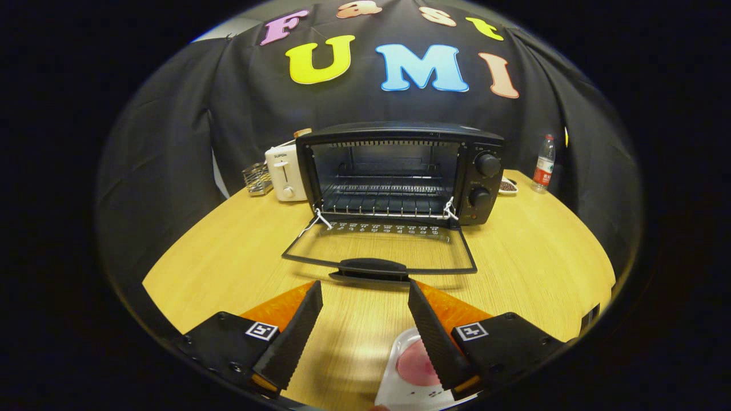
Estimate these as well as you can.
From where the camera sits, does point (433, 174) lie nearer than point (456, 93)? -> Yes
I'm trying to figure out if point (231, 237) or point (245, 286) is closer to the camera. Which? -> Point (245, 286)
What is the direct line distance between point (225, 178) and point (456, 93)? -> 110.2 cm
quick check: point (439, 133) or point (225, 178) closer to cam? -> Point (439, 133)
Point (232, 233) — depth? -> 35.6 cm
Estimate the distance that separates point (231, 237) and point (433, 174). -> 53.6 cm
